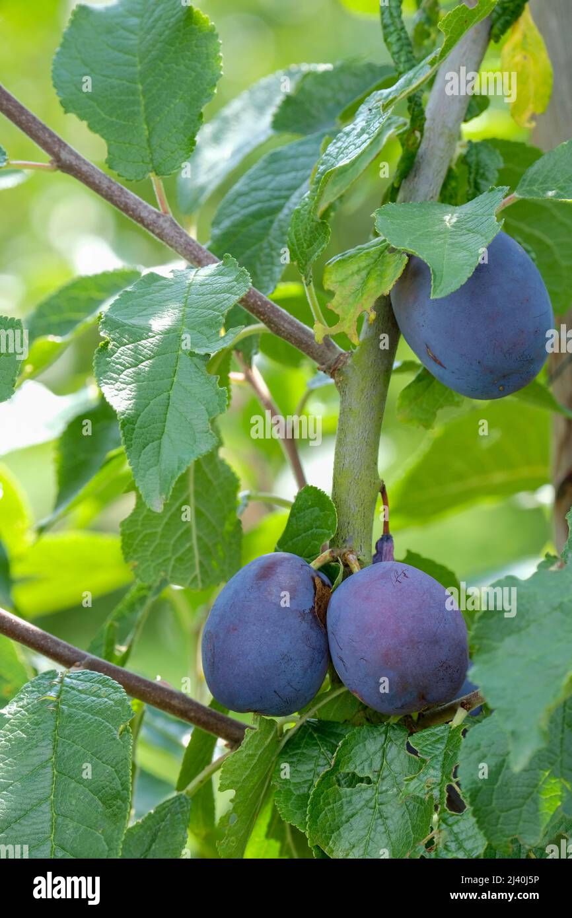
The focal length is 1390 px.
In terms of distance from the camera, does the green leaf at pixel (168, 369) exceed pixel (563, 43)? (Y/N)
N
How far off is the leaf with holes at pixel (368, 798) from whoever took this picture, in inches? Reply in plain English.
Measured from the camera, the leaf with holes at pixel (368, 798) is 14.6 inches away.
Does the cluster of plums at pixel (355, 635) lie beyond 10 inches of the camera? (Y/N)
Y
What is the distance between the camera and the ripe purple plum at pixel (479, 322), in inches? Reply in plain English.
In this image, the depth of the ripe purple plum at pixel (479, 322) is roughly 14.8 inches.
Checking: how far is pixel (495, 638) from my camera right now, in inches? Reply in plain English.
From the lens, pixel (495, 638) is about 12.6 inches away.
